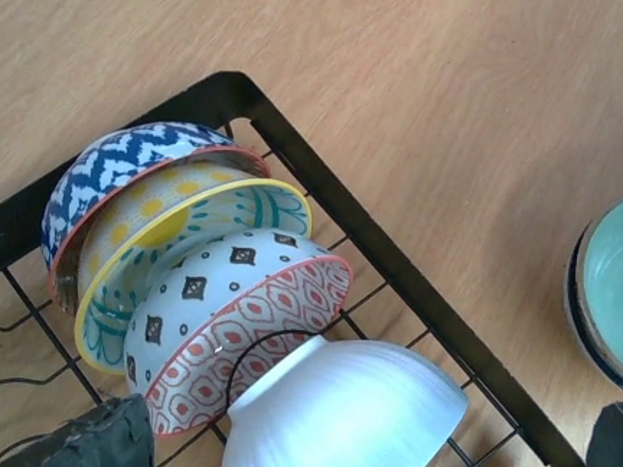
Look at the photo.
Question: Would a 110 mm forward shift leave the gripper's fingertips beyond the plain white bowl at column 336, row 430?
Answer: Yes.

Question: Horizontally in the image, is the plain white bowl at column 336, row 430 on the left or the right of the blue patterned bowl at column 118, row 157?
Answer: Right.

Question: To get the plain white bowl at column 336, row 430 to the blue patterned bowl at column 118, row 157, which way does it have to go in the frame: down or up?
Answer: Up.

Question: Looking at this image, if the gripper moves 300 mm forward, will the fingertips stop short of the blue patterned bowl at column 118, row 157?
Answer: No.

